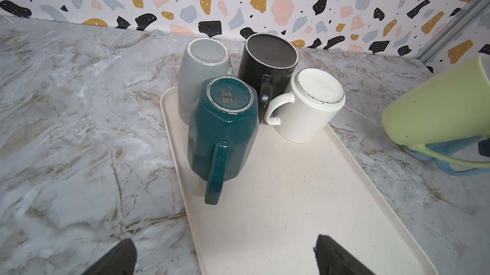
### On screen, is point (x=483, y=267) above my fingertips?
No

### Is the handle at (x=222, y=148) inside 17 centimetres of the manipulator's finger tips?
Yes

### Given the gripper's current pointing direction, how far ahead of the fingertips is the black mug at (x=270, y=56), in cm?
20.5 centimetres

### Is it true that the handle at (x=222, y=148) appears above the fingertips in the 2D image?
Yes

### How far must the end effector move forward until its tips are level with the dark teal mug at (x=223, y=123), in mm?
93 millimetres

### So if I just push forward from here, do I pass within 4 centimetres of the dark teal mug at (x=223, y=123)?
Yes

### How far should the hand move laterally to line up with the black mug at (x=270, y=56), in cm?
Right by 5.9 centimetres

